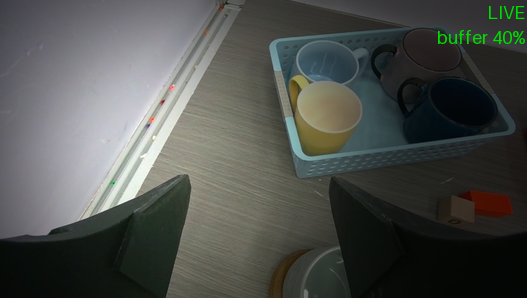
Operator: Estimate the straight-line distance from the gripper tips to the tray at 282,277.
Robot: 20.9cm.
